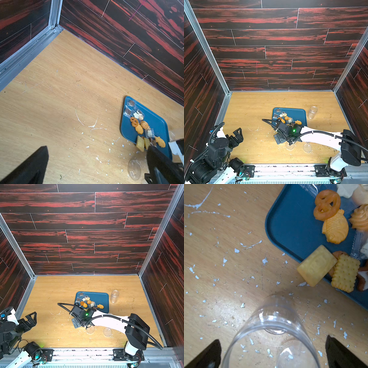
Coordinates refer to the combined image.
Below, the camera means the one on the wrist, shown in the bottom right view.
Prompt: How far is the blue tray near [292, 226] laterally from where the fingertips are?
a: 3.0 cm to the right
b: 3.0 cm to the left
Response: a

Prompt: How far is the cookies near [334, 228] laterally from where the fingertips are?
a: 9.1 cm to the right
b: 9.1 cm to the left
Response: a

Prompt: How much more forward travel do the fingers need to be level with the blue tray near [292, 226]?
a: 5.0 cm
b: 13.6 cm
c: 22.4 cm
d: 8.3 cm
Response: b

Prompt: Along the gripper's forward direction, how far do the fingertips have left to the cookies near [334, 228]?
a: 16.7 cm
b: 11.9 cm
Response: b

